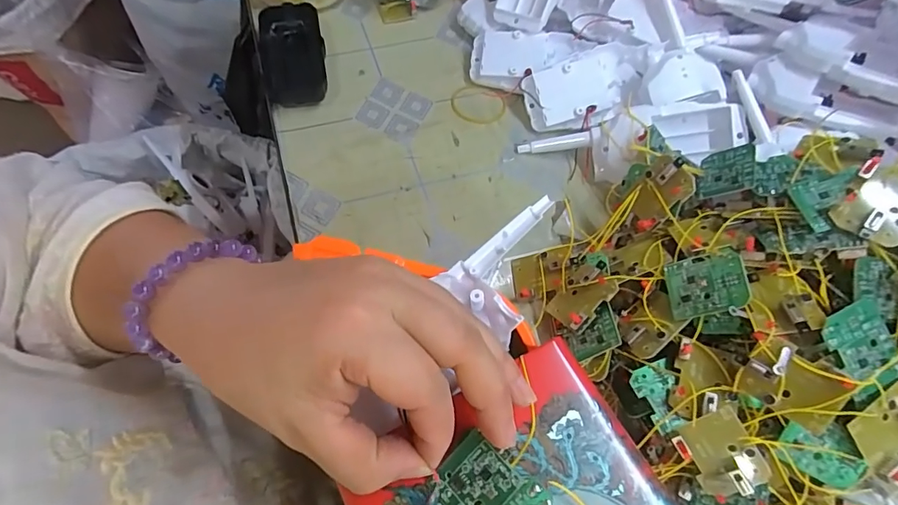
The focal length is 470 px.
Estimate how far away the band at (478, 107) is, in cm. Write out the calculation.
Opposite edges: (450, 99), (507, 111)
Physical size ≈ 5.2 cm
Size in the image = sqrt((507 - 450)^2 + (111 - 99)^2) = 58 px
Distance = focal length * physical size / size in the image = 470 * 5.2 / 58 = 42.1 cm
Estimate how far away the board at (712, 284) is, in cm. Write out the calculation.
Opposite edges: (668, 294), (747, 276)
Physical size ≈ 4.6 cm
Size in the image = sqrt((747 - 668)^2 + (294 - 276)^2) = 81 px
Distance = focal length * physical size / size in the image = 470 * 4.6 / 81 = 26.7 cm
